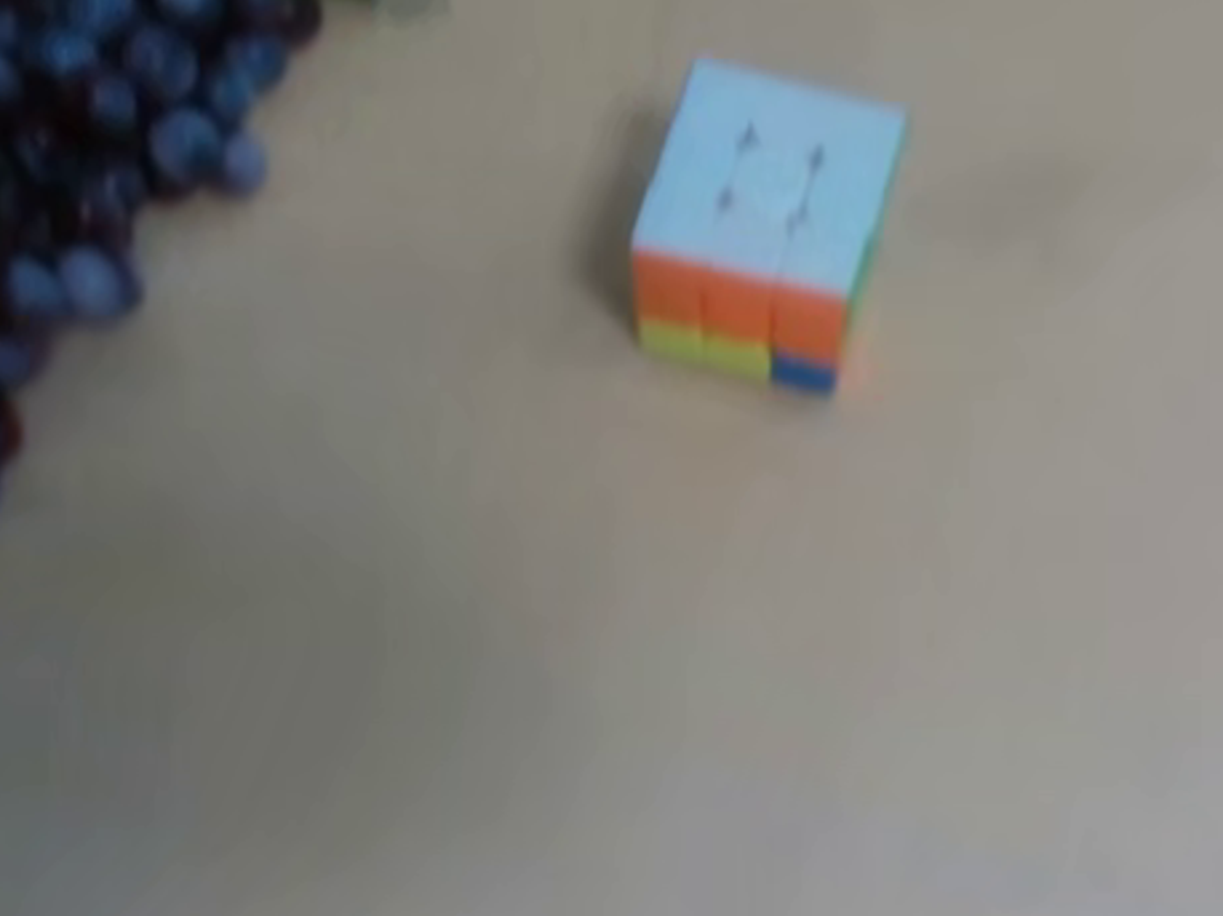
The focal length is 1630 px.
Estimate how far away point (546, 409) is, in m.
0.427
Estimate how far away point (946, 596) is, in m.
0.409
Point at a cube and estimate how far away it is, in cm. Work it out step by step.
Pixel: (762, 212)
Opposite edges: (719, 366), (797, 83)
Apparent size = √((797 − 719)² + (366 − 83)²) = 294 px
Physical size ≈ 7.1 cm
Distance = focal length × physical size ÷ apparent size = 1630 × 7.1 ÷ 294 = 39.4 cm
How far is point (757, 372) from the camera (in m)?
0.424
